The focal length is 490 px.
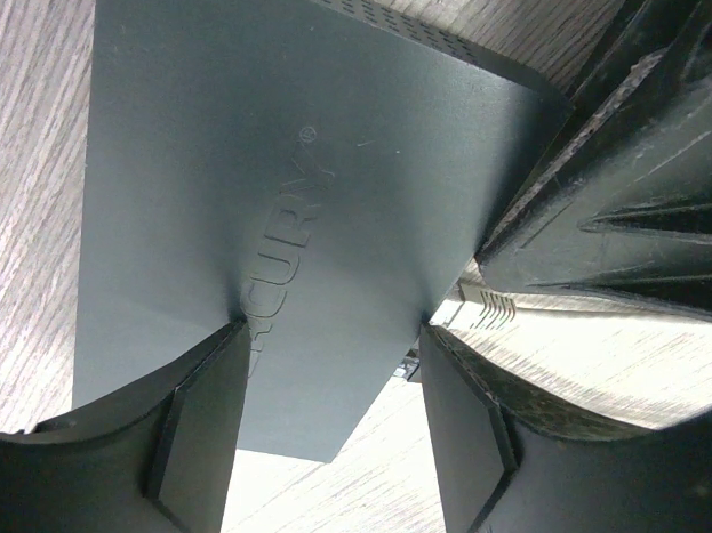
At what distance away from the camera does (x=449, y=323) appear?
6.38 inches

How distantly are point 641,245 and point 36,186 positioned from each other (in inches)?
6.22

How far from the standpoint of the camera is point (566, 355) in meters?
0.205

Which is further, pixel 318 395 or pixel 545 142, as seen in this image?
pixel 318 395

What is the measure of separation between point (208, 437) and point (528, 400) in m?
0.062

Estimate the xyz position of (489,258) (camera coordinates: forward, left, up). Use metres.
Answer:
(0.128, -0.034, 0.002)

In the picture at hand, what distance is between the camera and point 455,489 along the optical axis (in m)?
0.100

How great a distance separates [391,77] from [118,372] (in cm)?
12.3

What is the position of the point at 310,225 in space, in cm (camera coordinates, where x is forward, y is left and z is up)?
(12.4, 1.2, 1.0)

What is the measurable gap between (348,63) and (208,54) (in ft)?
0.090

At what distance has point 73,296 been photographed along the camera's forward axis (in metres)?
0.167

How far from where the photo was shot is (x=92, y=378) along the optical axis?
0.156 m

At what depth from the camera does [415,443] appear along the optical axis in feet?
0.796

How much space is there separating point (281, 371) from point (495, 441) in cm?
9.7

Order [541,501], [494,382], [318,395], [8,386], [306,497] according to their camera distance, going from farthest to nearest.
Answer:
[306,497], [8,386], [318,395], [494,382], [541,501]

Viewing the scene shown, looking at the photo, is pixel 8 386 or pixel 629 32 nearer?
pixel 629 32

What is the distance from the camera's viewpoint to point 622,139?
0.286 feet

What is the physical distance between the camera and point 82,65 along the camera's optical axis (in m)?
0.119

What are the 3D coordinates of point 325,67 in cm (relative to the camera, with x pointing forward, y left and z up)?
(9.9, 0.6, 4.0)

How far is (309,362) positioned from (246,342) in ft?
0.089

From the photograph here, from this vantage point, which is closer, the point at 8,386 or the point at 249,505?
the point at 8,386

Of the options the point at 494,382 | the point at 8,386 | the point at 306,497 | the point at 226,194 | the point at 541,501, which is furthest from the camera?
the point at 306,497

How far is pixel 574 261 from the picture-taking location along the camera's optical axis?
0.383 feet
